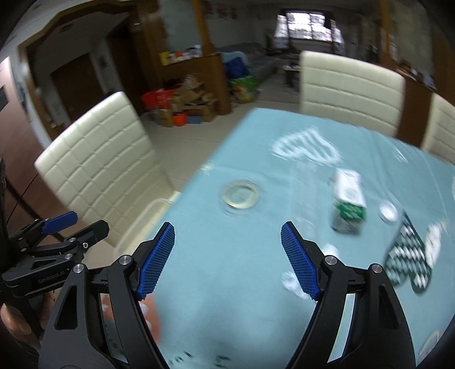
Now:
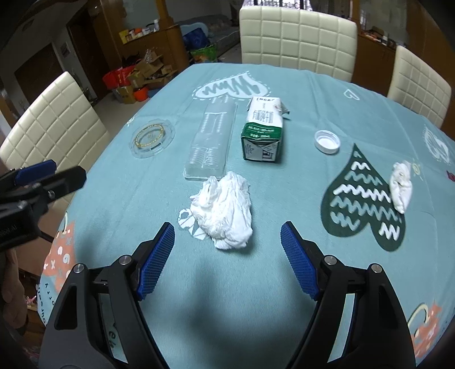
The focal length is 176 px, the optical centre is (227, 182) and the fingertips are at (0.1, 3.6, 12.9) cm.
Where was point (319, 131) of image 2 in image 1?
[382, 202]
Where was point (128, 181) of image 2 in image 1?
[224, 240]
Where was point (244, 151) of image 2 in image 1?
[334, 223]
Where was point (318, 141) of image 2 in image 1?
[382, 212]
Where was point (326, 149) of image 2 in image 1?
[388, 220]
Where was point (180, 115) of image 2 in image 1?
[265, 173]
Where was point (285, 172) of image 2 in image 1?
[360, 240]
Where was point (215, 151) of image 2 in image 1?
[312, 222]
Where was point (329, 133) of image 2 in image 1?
[389, 204]
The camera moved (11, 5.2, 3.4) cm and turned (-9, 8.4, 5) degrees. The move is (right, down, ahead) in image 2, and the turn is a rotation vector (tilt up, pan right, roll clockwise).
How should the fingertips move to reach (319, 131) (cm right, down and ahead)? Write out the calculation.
Same point in image 1: (382, 202)
Lens distortion: too large to triangulate
Depth by eye ~ 22.7 cm
Right of the camera ~ 13.7 cm
Down from the camera ~ -7.6 cm
Offset = (right, down, depth) - fingertips = (13.7, -7.6, 22.7) - (0.1, 3.6, 12.9) = (13.6, -11.2, 9.8) cm
Between the fingers? no
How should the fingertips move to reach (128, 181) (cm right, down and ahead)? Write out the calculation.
Same point in image 1: (224, 240)
Lens distortion: too large to triangulate
Depth by eye ~ 23.2 cm
Right of the camera ~ -14.6 cm
Down from the camera ~ -0.2 cm
Offset = (right, down, depth) - fingertips = (-14.6, -0.2, 23.2) - (0.1, 3.6, 12.9) = (-14.7, -3.8, 10.3) cm
Between the fingers? no
